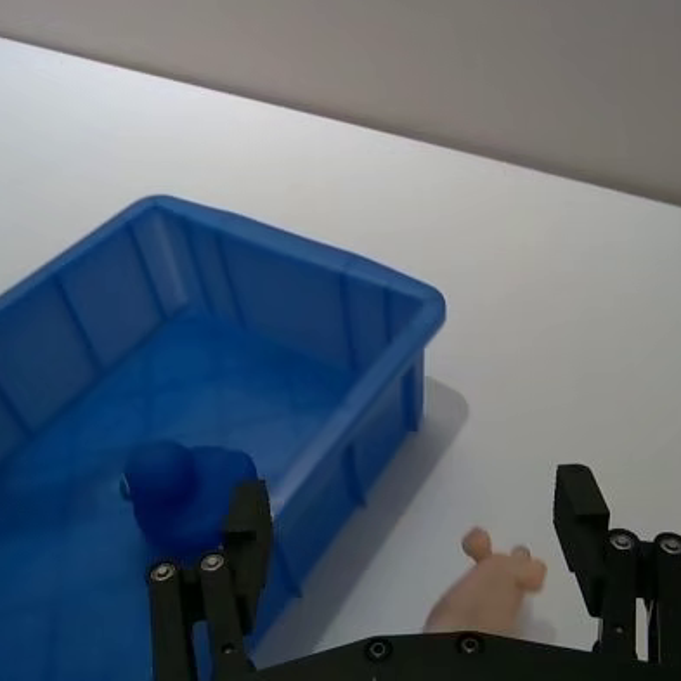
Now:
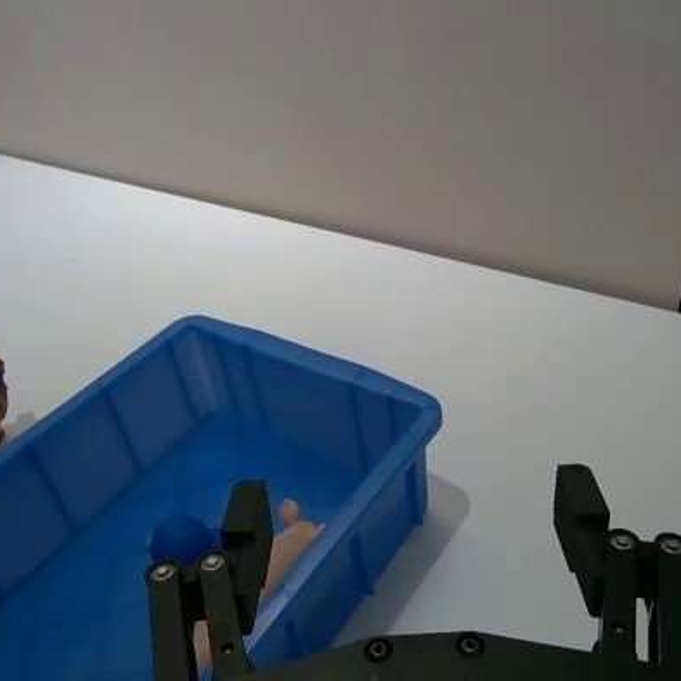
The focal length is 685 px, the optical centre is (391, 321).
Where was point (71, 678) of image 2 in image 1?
[27, 595]
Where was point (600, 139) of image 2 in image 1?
[623, 6]
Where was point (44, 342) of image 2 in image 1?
out of view
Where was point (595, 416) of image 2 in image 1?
[603, 318]
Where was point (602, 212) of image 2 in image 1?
[617, 94]
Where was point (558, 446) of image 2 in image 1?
[564, 349]
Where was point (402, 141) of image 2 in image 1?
[395, 7]
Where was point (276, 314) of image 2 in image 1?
[251, 202]
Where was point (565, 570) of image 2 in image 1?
hidden
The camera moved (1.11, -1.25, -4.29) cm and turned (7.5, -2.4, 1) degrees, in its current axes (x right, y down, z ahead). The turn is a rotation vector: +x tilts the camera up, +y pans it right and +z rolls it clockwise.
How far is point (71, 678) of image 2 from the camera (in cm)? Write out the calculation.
Match in image 1: (27, 595)
Lens distortion: small
With the camera's turn undone = (27, 595) rotated by (-7.5, 2.4, -1) degrees = (47, 704)
Parallax in y = 704 - 678 = 26 px
Pixels from centre = 704 - 321 = 383 px
Depth = (focal length * move down - pixels from centre * move ahead) / parallax = (685 * (-1.25) - 383 * (-4.29)) / 26 = (-856.25 - (-1643.07)) / 26 = 786.82 / 26 = 30.3 cm
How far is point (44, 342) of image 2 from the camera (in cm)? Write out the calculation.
Match in image 1: out of view, so can't triangulate
Depth: about 53.3 cm
